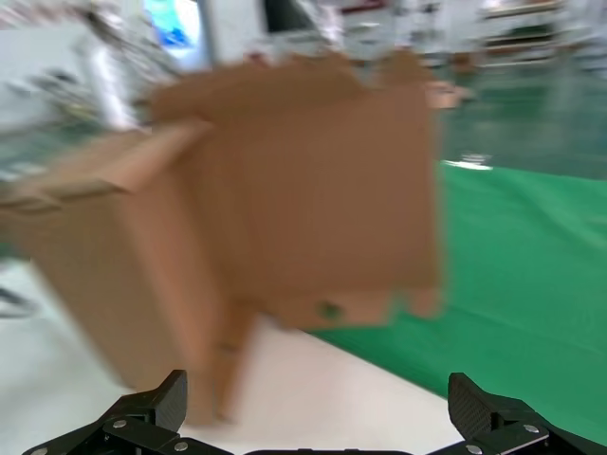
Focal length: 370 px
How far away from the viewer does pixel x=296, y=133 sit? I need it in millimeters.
about 339 millimeters

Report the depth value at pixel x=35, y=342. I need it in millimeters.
about 470 millimeters

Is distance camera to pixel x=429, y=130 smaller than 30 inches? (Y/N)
Y

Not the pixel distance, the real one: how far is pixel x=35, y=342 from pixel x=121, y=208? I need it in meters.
about 0.341 meters

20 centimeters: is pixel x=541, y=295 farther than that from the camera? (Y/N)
Y

